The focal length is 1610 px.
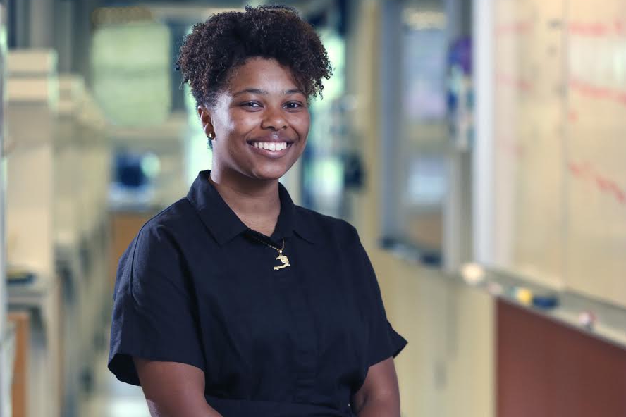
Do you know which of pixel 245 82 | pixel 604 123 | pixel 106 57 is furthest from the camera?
pixel 106 57

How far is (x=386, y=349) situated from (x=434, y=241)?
19.4ft

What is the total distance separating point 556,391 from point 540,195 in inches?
25.3

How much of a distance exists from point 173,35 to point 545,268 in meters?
13.7

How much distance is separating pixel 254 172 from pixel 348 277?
10.6 inches

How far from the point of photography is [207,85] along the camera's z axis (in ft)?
8.75

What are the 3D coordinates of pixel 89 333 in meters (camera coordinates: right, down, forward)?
(-1.57, 0.88, 11.34)

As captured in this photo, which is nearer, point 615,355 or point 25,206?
point 615,355

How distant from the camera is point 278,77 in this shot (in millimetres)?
2625

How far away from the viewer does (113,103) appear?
18.7m

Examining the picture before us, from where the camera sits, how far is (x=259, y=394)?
8.37 feet

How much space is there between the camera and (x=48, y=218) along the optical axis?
6915 mm

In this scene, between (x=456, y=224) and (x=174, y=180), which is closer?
(x=456, y=224)

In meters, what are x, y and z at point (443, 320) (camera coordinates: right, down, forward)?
(0.63, 0.55, 7.81)

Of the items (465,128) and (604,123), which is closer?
(604,123)

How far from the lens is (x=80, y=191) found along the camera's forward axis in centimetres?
1025

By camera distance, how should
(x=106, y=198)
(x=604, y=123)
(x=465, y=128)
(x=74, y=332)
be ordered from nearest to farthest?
(x=604, y=123) < (x=465, y=128) < (x=74, y=332) < (x=106, y=198)

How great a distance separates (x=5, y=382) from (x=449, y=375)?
3.47 meters

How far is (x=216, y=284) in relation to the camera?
8.31 feet

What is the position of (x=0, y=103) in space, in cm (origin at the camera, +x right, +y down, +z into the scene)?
(-89, -30, 458)

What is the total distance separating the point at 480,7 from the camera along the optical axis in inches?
234

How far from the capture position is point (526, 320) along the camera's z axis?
18.7ft

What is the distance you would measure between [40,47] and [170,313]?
222 inches
